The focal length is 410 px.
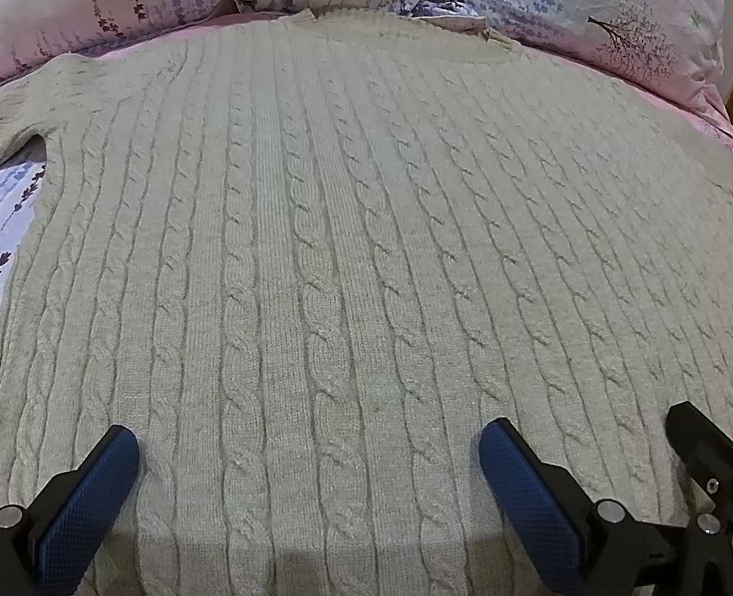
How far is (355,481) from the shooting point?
0.10m

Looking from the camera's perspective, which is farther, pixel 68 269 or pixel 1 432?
pixel 68 269

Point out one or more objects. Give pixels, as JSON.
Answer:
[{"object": "beige cable-knit sweater", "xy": [312, 251]}]

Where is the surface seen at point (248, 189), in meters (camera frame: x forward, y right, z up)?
(0.165, -0.049, 0.046)

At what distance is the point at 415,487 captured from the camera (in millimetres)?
105

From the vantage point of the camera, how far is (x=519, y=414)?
0.392 ft

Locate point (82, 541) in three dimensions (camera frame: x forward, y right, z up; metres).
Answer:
(0.060, -0.058, -0.052)

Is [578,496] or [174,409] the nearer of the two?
[578,496]

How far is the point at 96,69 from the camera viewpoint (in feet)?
0.80

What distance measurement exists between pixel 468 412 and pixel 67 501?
10.9 cm

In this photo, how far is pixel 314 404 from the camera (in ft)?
0.38

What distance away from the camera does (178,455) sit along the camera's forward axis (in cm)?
10.1

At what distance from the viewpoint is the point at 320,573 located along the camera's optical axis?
8.8 centimetres

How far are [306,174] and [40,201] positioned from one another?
133mm

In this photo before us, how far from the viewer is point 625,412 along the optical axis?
122 millimetres

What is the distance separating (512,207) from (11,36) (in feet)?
1.57

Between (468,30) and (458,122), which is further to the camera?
(468,30)

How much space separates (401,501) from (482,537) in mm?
26
